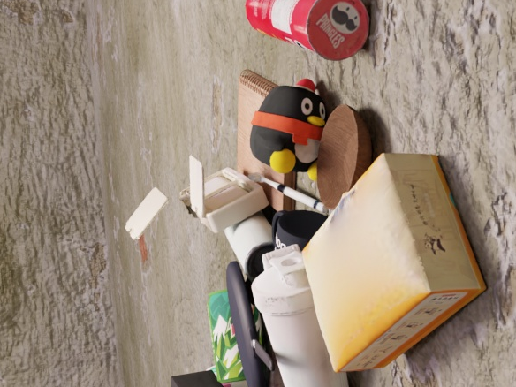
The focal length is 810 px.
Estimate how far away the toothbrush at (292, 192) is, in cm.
108.3
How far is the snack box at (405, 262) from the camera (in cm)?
79.0
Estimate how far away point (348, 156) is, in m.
0.885
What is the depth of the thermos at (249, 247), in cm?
117.6
